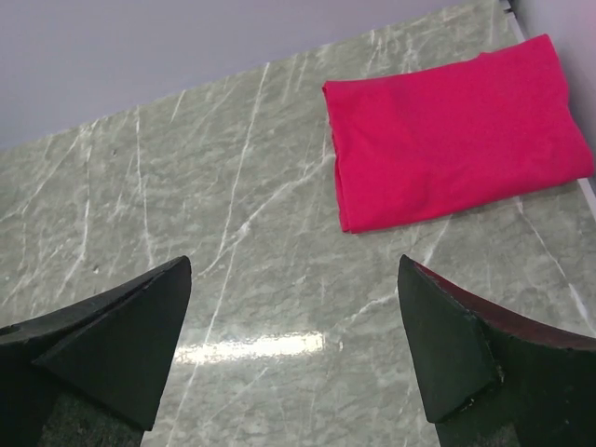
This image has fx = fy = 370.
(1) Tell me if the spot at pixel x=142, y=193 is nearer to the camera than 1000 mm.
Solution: yes
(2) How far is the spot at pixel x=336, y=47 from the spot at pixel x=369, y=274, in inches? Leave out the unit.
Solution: 13.4
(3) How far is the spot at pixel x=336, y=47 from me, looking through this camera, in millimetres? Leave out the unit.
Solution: 532
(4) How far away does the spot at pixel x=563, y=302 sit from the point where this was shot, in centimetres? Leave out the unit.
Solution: 33.0
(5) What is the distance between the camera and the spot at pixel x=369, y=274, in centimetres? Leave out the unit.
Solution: 39.4
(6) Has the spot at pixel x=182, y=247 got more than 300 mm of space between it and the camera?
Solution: yes
